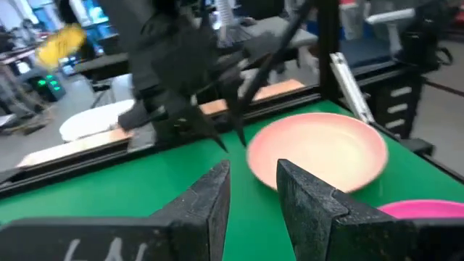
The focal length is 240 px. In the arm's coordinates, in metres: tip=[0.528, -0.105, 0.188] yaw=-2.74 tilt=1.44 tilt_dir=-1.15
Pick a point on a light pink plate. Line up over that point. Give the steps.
Light pink plate: pixel (336, 147)
Spot straight below the gripper: below the picture
Error right in the picture ≈ 0.127 m
Error up in the picture ≈ 0.242 m
Picture right, in the arm's axes = (cos(yaw), sin(yaw)) = (cos(-2.74), sin(-2.74)) = (-0.920, -0.391)
Picture up, in the arm's axes = (-sin(yaw), cos(yaw)) = (0.391, -0.920)
Move = error right × picture right + error up × picture up = 0.127 × (-0.920, -0.391) + 0.242 × (0.391, -0.920) = (-0.022, -0.272) m
New position = tip + move = (0.528, -0.105) + (-0.022, -0.272) = (0.506, -0.377) m
Length of the move = √((-0.022)² + (-0.272)²) = 0.273 m
Lined up to begin with (within 0.02 m)? 0.273 ≥ 0.02, so no
